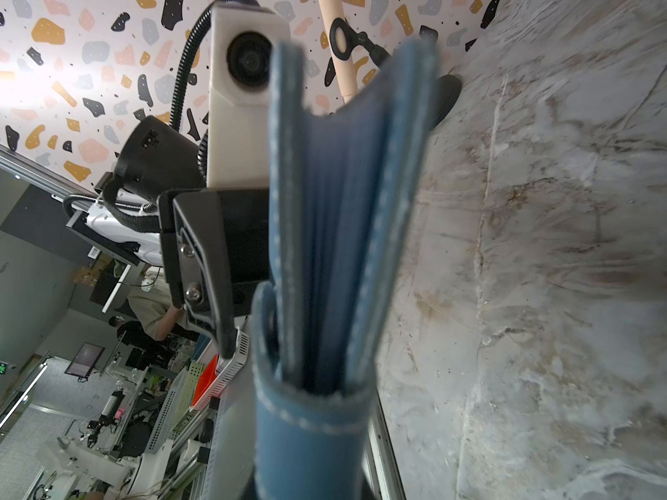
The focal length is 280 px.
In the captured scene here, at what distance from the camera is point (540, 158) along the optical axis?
31.7 centimetres

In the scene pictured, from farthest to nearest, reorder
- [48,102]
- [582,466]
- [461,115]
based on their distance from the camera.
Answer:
1. [48,102]
2. [461,115]
3. [582,466]

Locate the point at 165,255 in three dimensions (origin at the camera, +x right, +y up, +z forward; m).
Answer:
(-0.097, -0.003, 0.153)

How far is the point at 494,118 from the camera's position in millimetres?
399

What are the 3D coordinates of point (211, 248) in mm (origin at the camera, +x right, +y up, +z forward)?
(-48, 1, 106)

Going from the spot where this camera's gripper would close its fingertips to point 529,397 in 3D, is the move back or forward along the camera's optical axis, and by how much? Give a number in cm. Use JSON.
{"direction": "forward", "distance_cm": 13.3}

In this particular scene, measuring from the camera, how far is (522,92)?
1.250ft

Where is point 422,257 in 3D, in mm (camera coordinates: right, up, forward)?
(116, -9, 386)

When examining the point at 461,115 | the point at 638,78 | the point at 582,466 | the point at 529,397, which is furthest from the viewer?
the point at 461,115

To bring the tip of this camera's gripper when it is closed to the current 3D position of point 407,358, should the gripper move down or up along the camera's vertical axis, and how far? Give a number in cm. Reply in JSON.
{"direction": "down", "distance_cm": 6.6}

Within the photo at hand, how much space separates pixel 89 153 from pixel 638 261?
34.59 inches

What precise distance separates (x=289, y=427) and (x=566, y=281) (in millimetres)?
276

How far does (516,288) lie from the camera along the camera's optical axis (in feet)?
0.90

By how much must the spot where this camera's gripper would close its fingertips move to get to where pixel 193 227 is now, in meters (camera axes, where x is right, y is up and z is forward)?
(-0.051, 0.059, 0.019)

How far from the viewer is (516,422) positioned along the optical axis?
227mm

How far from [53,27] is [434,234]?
75.9 cm

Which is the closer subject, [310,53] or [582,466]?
[582,466]

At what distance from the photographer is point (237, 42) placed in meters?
0.12

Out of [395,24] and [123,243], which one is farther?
[395,24]

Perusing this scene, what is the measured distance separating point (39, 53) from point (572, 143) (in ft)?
2.84

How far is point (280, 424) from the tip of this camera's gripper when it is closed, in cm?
4.6

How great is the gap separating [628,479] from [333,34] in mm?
544

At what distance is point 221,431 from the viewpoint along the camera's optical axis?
633 mm

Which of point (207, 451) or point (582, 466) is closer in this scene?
point (582, 466)

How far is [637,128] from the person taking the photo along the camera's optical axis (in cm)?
25.9

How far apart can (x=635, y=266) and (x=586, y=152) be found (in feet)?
0.38

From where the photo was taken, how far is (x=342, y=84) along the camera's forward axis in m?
0.50
